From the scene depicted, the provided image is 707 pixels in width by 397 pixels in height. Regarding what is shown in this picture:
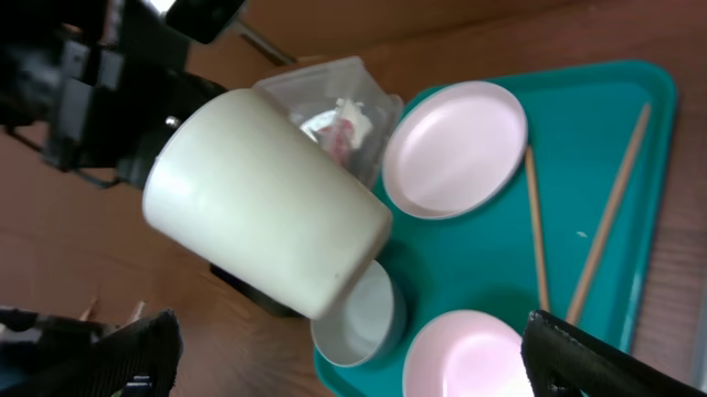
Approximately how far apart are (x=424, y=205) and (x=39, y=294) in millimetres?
893

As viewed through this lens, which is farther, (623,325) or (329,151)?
(329,151)

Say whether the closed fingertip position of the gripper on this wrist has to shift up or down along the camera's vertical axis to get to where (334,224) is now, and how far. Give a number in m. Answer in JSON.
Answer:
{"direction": "up", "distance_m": 0.024}

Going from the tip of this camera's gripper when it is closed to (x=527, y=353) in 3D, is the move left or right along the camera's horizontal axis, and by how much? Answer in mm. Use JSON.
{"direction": "right", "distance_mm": 46}

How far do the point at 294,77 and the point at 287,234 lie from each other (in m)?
0.522

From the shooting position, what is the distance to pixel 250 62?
975 millimetres

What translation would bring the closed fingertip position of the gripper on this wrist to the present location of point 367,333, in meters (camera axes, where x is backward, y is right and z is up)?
(-0.320, 0.020, -0.124)

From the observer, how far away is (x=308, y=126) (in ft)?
2.187

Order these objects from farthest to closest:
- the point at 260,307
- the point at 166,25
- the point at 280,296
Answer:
the point at 260,307
the point at 166,25
the point at 280,296

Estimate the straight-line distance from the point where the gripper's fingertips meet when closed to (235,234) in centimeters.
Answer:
6.0

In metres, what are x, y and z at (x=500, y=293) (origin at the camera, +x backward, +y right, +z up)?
(-0.340, 0.143, -0.093)

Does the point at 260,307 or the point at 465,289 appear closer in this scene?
the point at 465,289

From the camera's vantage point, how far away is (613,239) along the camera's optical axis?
297 millimetres

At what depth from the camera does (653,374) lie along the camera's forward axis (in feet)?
0.202

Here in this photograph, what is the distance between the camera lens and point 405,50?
0.602 m

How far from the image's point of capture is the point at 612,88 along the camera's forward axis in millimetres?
346

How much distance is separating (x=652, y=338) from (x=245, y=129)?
31.6 centimetres

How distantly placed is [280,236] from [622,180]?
315mm

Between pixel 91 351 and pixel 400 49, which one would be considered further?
pixel 400 49

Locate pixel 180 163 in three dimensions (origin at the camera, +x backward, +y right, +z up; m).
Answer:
(-0.129, -0.061, 0.012)

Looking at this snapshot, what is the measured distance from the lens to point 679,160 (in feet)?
0.955

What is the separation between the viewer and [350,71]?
1.698 feet

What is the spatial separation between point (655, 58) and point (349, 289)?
0.384m

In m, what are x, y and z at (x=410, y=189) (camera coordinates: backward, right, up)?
(-0.463, 0.077, 0.010)

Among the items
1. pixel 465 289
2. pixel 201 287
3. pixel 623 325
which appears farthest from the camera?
pixel 201 287

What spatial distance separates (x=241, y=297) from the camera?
24.86 inches

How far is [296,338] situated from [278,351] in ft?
0.123
